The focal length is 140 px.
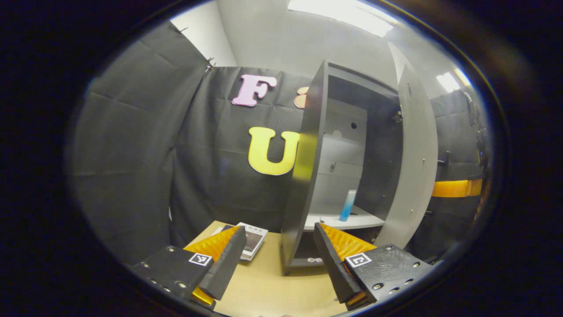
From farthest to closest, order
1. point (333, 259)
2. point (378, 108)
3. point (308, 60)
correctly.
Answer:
point (308, 60) > point (378, 108) > point (333, 259)

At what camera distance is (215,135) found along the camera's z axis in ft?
2.703

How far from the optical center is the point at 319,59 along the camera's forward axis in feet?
5.290

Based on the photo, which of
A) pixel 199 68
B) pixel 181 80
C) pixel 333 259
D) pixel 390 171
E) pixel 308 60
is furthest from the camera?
pixel 308 60

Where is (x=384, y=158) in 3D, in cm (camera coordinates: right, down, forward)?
(47.4, -1.2, 51.1)

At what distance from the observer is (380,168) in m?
0.529

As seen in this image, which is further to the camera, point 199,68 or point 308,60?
point 308,60

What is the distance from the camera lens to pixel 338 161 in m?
0.677

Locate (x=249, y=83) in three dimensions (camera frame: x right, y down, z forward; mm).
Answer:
(-236, -673, 912)

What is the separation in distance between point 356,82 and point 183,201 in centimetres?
119.8

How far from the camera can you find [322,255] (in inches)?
3.78

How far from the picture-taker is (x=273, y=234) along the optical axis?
806 millimetres

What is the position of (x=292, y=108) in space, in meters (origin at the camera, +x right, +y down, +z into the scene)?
(0.088, -0.417, 0.928)

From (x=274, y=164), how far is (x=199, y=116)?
0.634 m

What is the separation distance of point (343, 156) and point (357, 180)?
0.176 m

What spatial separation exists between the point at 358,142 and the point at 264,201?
68.5 cm

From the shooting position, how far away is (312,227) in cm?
37.7

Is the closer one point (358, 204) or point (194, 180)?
point (358, 204)

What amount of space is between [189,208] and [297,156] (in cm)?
80.3

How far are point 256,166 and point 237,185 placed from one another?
0.180 metres

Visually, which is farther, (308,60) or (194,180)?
(308,60)

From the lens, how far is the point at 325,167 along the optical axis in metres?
0.672

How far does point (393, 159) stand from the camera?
17.62 inches
